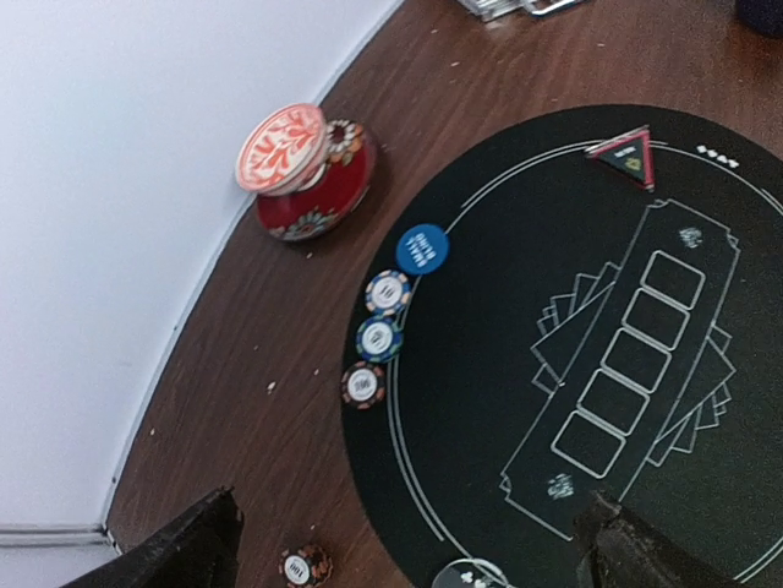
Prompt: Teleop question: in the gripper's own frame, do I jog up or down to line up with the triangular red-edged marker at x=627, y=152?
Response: Up.

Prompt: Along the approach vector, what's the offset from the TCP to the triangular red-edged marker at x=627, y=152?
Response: 27.6 cm.

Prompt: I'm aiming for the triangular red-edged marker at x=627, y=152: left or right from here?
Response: Right.

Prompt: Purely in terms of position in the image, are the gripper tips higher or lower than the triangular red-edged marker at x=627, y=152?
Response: Lower.

